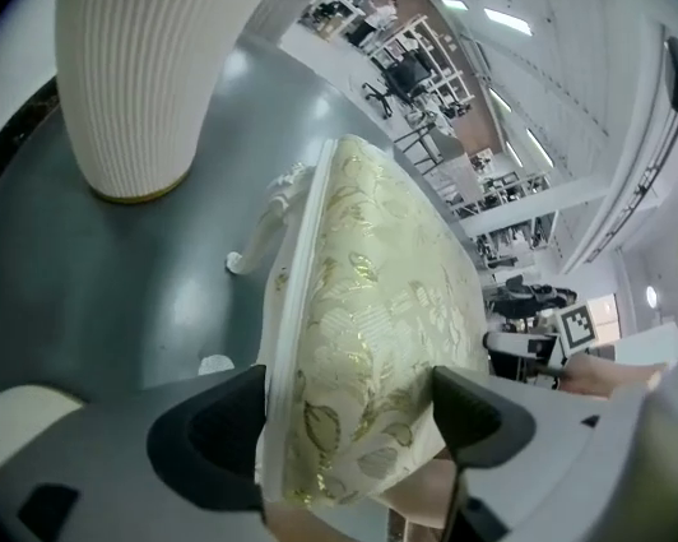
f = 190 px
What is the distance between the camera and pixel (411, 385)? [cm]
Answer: Pixel (411, 385) sits about 8.7 centimeters away.
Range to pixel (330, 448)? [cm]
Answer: Close to 6.3 centimeters.
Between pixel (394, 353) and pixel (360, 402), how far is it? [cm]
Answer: approx 2.9 centimeters
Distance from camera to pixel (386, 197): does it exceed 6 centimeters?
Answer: yes
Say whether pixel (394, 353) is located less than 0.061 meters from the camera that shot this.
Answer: no
